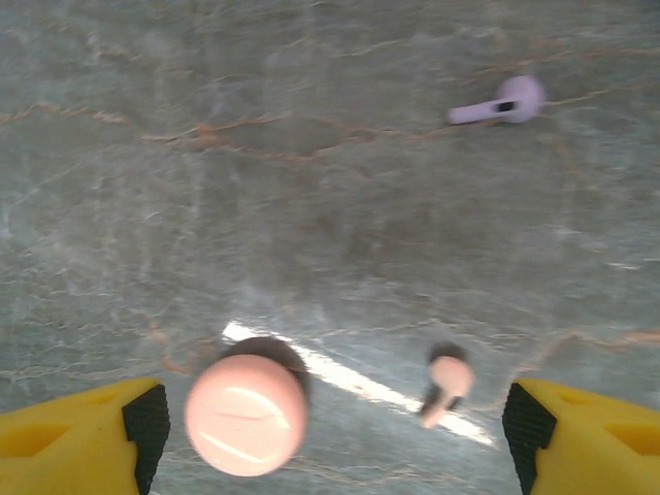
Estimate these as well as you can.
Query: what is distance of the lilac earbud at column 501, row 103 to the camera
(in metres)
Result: Roughly 0.144 m.
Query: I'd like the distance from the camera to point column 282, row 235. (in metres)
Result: Roughly 0.168 m.
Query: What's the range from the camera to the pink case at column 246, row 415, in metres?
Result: Roughly 0.156 m.
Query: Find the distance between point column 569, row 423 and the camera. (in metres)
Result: Roughly 0.069 m.
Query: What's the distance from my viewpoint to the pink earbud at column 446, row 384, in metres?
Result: Roughly 0.159 m.
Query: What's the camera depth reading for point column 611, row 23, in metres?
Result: Roughly 0.150 m.
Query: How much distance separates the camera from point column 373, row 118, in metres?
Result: Roughly 0.160 m.
